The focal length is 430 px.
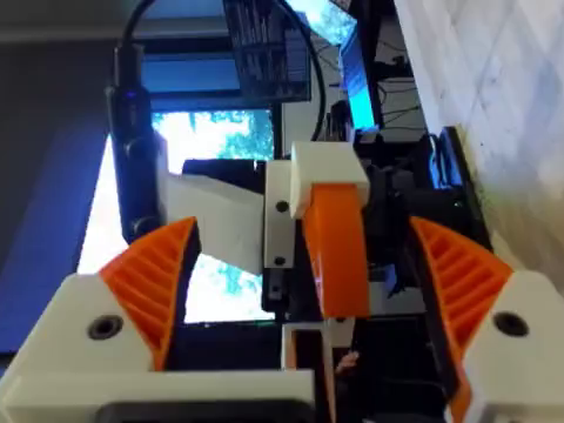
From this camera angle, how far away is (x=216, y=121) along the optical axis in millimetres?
3645

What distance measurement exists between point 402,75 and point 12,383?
109.4cm

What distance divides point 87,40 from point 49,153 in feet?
3.783

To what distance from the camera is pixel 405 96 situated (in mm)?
2585

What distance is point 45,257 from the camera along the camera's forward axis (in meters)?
2.818

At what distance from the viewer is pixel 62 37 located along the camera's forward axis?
3668 millimetres

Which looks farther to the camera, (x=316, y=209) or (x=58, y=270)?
(x=58, y=270)

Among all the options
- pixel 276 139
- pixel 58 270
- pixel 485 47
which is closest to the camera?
pixel 485 47

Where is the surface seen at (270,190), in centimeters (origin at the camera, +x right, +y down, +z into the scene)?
(-0.7, -1.2, 25.6)

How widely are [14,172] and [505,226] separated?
3480 millimetres

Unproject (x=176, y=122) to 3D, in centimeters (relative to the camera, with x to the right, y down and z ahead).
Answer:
(-88.8, -75.3, 366.2)

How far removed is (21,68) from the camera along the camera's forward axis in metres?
3.569

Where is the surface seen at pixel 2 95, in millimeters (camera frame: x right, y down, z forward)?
(-2193, -913, 3439)

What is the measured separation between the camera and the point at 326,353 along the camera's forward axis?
28.8 centimetres

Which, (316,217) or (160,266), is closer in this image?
(160,266)

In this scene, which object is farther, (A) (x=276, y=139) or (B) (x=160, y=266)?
(A) (x=276, y=139)

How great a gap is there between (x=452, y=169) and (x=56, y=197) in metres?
3.118

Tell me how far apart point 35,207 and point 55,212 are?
0.473 feet

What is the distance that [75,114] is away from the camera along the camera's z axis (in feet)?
11.057

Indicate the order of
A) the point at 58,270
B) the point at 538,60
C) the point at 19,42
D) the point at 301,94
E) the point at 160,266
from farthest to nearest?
1. the point at 19,42
2. the point at 58,270
3. the point at 301,94
4. the point at 538,60
5. the point at 160,266

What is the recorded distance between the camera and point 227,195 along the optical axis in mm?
304

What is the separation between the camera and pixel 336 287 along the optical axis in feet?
0.566
